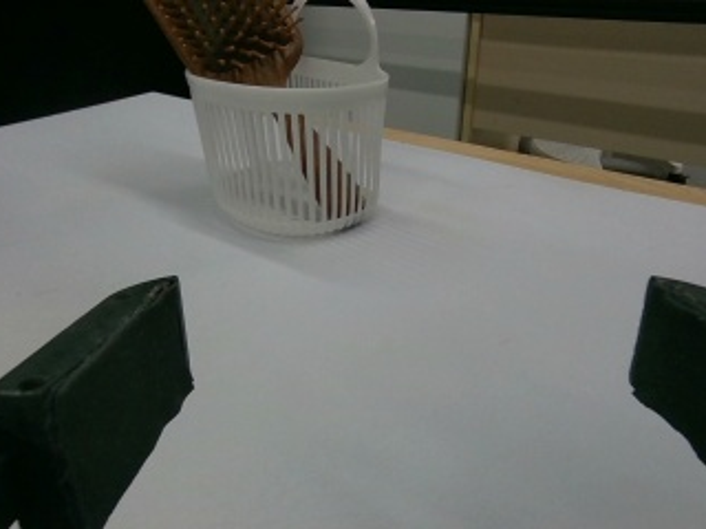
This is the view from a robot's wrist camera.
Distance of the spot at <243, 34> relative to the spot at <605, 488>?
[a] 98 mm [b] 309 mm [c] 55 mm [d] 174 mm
[b]
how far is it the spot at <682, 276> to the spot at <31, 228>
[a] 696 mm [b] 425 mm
[b]
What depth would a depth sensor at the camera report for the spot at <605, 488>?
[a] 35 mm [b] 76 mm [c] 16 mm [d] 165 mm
[d]
